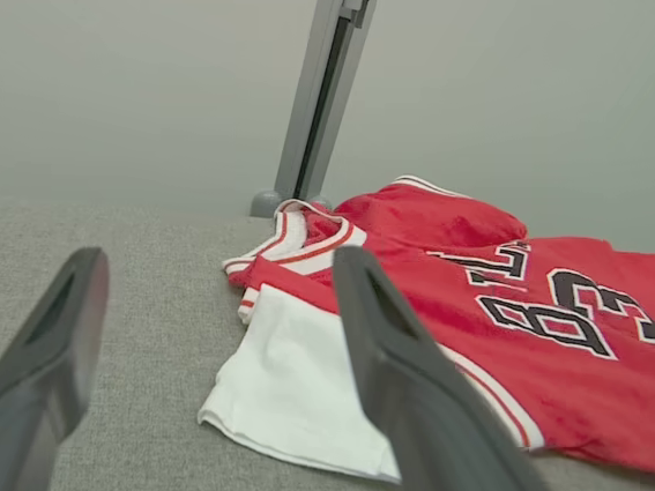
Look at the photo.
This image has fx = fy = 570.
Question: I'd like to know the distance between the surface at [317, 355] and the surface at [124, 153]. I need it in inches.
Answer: 20.1

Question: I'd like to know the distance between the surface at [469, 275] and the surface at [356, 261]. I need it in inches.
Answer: 11.0

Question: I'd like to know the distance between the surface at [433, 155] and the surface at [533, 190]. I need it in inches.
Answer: 6.7

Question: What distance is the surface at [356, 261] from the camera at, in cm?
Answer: 10.0

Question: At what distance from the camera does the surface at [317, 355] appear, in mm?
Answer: 280

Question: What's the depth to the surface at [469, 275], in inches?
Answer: 14.4

